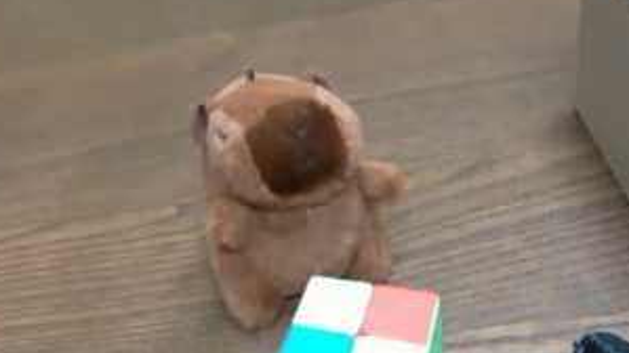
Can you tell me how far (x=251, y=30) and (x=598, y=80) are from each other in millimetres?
311

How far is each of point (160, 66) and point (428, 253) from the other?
0.317m

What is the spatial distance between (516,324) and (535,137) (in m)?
0.141

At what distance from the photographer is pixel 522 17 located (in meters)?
0.537

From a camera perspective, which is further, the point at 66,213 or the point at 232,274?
the point at 66,213

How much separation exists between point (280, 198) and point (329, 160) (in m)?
0.025

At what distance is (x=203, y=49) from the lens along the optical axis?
58.3cm

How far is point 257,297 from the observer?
0.315m

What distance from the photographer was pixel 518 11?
545mm

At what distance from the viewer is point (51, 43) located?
0.596m

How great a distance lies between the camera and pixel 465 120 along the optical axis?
1.425 ft

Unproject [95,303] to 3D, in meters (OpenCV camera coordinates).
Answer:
(-0.113, 0.065, 0.348)

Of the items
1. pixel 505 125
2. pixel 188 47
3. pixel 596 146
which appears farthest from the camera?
pixel 188 47

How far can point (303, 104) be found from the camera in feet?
0.899

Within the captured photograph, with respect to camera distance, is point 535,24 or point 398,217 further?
point 535,24

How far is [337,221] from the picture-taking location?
302mm

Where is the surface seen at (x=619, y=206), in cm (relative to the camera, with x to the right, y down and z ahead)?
(14.9, 1.4, 35.6)

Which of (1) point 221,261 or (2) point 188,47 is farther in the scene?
(2) point 188,47

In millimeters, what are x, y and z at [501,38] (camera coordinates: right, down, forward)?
(137, -102, 514)

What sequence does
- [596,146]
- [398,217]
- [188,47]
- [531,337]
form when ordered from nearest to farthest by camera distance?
[531,337] < [398,217] < [596,146] < [188,47]

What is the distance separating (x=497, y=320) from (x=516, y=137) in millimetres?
139

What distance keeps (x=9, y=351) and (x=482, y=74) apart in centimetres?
34.0

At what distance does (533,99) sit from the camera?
443 mm
